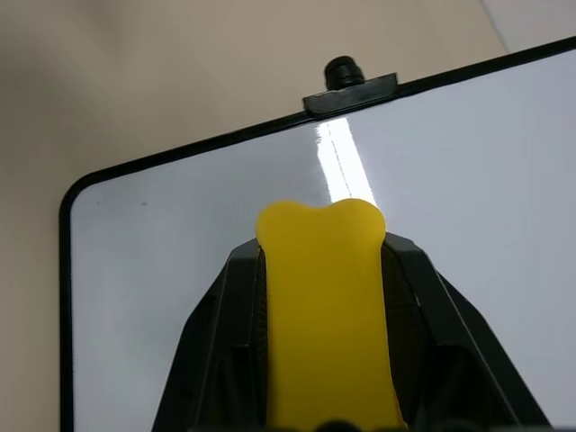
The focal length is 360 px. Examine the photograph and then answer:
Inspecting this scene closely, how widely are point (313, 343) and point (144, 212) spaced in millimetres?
78

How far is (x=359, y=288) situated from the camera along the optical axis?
0.268ft

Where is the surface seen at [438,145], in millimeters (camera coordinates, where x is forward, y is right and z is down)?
(117, 52, -23)

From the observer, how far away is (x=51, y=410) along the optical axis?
0.367 ft

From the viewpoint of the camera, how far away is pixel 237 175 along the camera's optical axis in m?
0.123

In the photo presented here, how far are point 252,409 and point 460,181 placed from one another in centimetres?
9.2

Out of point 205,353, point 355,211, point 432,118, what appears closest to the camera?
point 205,353

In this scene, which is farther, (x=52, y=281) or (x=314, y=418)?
(x=52, y=281)

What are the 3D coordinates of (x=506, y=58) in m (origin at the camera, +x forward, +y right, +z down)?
(0.123, 0.078, -0.055)

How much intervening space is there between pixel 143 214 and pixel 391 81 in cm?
9.7

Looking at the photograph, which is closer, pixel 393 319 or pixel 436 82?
pixel 393 319

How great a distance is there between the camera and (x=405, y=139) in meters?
0.119

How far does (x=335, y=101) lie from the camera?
0.122m

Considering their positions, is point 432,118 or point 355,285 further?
point 432,118

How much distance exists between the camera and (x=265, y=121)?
13.8cm

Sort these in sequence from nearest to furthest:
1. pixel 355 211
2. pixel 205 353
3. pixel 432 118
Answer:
pixel 205 353
pixel 355 211
pixel 432 118

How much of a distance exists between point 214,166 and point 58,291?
0.072 metres

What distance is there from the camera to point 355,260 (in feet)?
0.275

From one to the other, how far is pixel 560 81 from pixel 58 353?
0.194 metres

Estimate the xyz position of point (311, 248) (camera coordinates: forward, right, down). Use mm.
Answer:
(85, 7, 8)

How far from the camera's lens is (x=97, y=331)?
0.381 ft

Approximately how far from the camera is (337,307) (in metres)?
0.081
